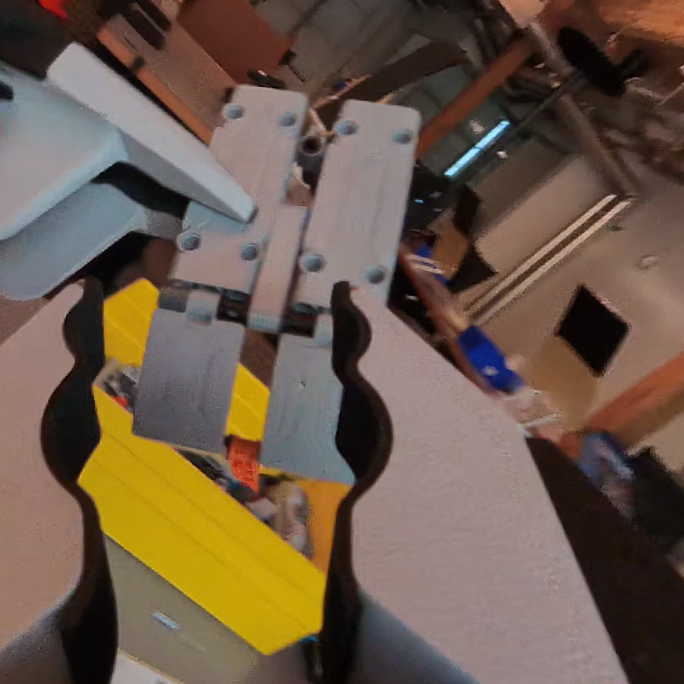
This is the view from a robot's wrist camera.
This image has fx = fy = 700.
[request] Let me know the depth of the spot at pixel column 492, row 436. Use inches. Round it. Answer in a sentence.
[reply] The spot at pixel column 492, row 436 appears at a camera distance of 4 in.
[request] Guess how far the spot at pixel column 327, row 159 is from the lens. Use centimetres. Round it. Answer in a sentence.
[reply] From the lens, the spot at pixel column 327, row 159 is about 20 cm away.
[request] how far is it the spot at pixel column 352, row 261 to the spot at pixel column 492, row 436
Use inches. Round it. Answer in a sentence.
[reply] A straight line from the spot at pixel column 352, row 261 to the spot at pixel column 492, row 436 would be 4 in long.
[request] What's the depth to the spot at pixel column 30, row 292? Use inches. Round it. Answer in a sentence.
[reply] The depth of the spot at pixel column 30, row 292 is 8 in.
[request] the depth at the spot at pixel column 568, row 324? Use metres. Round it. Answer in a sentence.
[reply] In this image, the depth of the spot at pixel column 568, row 324 is roughly 2.77 m.
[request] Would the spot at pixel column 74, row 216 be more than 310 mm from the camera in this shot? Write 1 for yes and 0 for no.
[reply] 0
